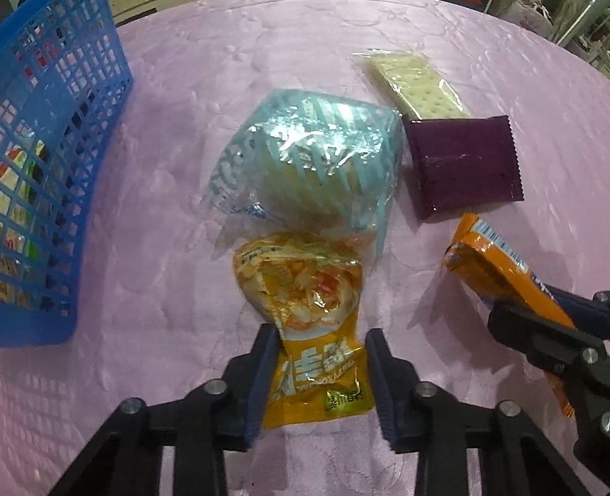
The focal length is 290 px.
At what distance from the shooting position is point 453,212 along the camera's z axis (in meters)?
0.128

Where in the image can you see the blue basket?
[11, 141]

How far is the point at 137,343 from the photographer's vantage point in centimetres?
10.9

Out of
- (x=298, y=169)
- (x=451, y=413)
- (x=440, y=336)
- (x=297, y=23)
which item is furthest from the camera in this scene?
(x=297, y=23)

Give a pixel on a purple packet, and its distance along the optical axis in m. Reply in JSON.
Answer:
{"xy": [465, 165], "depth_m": 0.111}

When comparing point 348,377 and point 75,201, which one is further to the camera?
point 75,201

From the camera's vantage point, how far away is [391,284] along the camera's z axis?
0.117 metres

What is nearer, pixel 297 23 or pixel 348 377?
pixel 348 377

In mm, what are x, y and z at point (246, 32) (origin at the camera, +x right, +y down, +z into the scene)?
(-50, -176, 182)

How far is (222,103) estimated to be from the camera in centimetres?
15.3

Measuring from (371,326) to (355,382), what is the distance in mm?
24

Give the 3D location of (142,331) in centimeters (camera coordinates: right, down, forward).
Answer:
(-7.4, 3.7, 11.1)

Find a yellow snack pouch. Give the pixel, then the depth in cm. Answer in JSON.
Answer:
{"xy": [306, 292], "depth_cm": 10.8}

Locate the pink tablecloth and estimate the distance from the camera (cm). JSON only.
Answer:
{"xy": [175, 141], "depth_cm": 14.4}

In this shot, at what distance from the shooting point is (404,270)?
0.119 meters

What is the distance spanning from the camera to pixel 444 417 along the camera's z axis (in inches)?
2.33

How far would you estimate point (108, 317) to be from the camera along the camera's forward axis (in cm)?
11.3

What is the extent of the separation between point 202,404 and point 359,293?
7.1cm

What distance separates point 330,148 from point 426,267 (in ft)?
0.225

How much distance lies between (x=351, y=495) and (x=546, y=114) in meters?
0.298

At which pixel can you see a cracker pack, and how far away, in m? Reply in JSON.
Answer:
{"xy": [418, 80], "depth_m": 0.141}

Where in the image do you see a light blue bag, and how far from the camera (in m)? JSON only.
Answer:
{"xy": [311, 165], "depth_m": 0.087}

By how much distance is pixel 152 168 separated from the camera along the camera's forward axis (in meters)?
0.139
